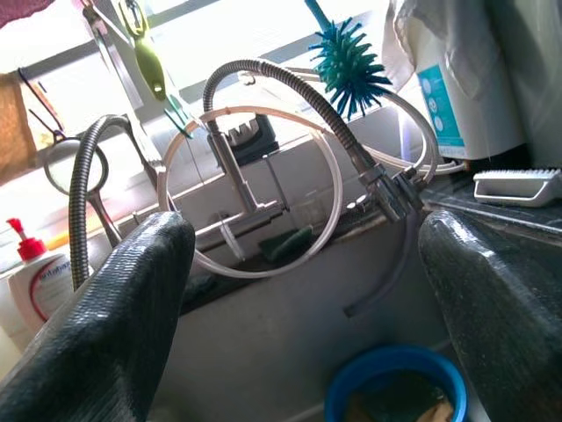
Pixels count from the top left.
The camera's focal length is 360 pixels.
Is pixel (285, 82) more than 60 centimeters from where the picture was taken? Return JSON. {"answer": false}
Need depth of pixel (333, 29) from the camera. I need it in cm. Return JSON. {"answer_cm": 32.5}
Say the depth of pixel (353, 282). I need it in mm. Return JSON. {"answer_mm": 465}
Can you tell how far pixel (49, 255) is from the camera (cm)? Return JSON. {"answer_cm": 42.7}
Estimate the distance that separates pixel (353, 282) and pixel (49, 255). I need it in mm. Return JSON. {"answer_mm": 390}
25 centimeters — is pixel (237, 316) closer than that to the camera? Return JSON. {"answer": false}
